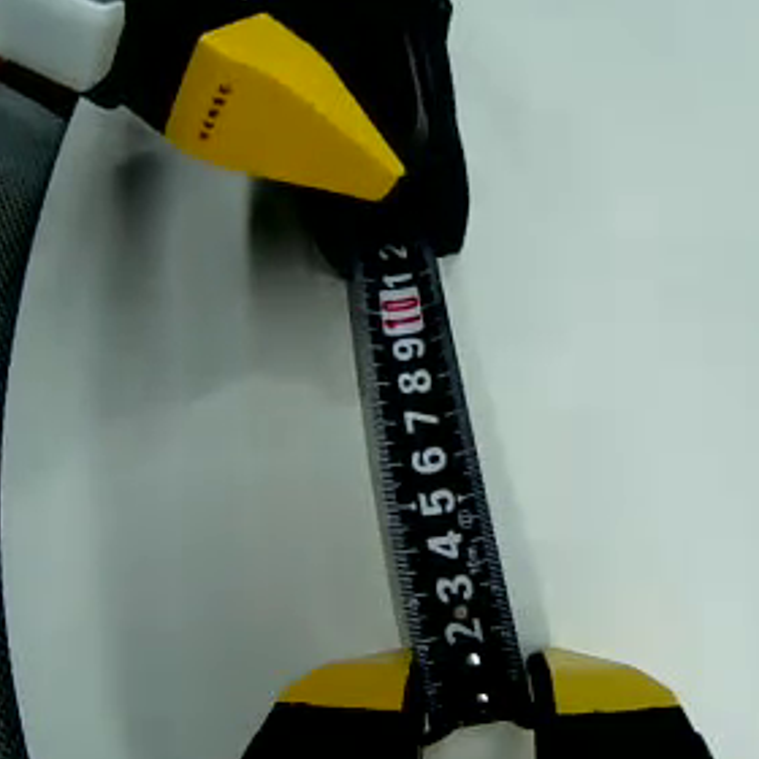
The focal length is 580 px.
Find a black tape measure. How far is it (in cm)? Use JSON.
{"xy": [445, 557], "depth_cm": 12.0}
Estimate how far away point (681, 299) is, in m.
0.15
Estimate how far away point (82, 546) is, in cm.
14.3
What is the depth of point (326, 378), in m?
0.15
